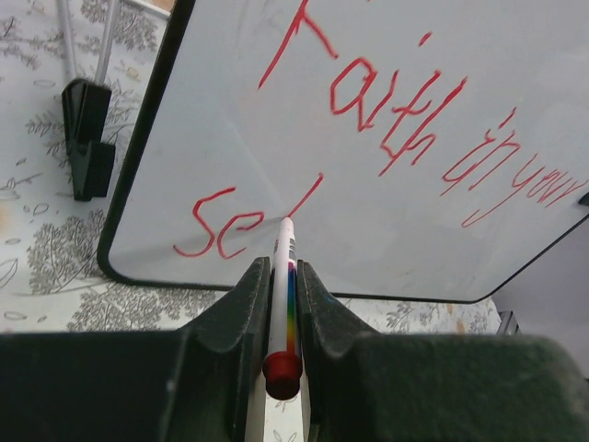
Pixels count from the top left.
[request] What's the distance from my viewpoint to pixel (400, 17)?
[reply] Around 5.8 in.
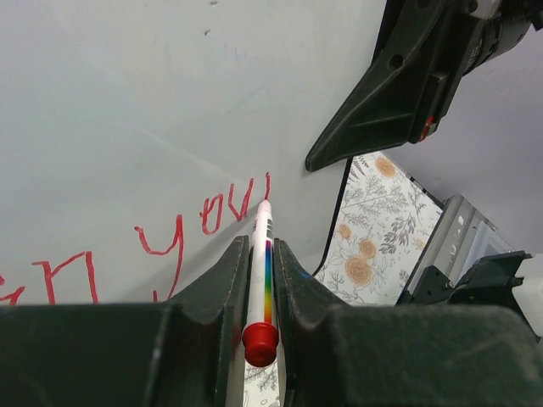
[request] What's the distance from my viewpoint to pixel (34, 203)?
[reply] Around 5.1 in.
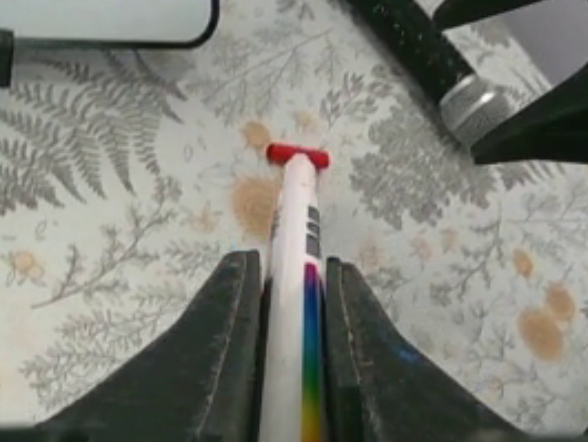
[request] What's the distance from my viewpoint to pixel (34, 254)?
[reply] Around 17.3 in.
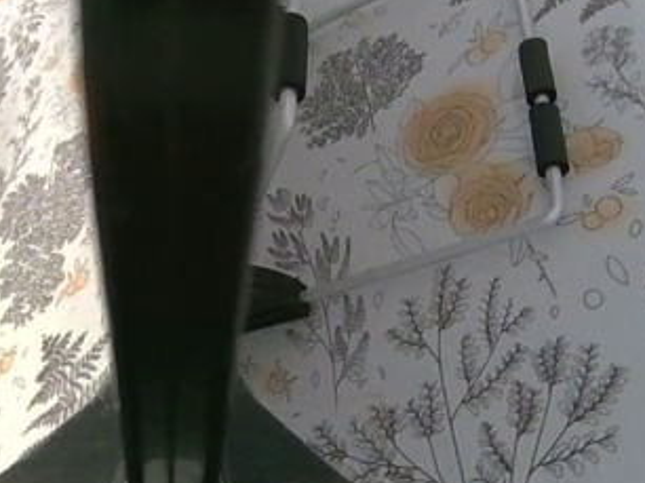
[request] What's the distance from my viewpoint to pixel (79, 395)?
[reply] Around 14.6 in.
